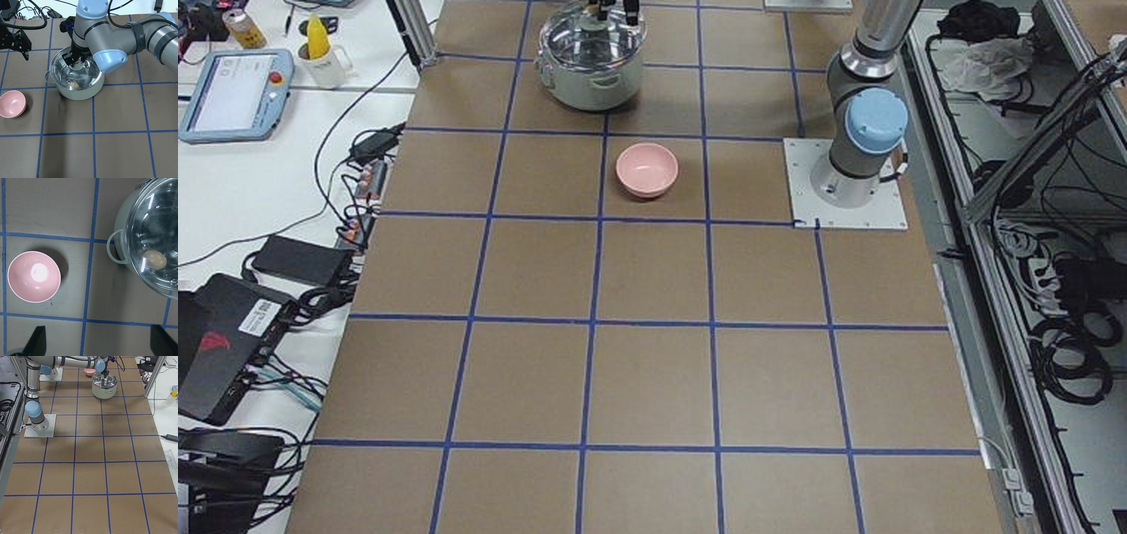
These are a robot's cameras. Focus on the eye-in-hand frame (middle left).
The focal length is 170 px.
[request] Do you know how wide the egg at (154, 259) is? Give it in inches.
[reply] That'd be about 1.7in.
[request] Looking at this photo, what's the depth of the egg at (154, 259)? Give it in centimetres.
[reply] That's 40.0cm.
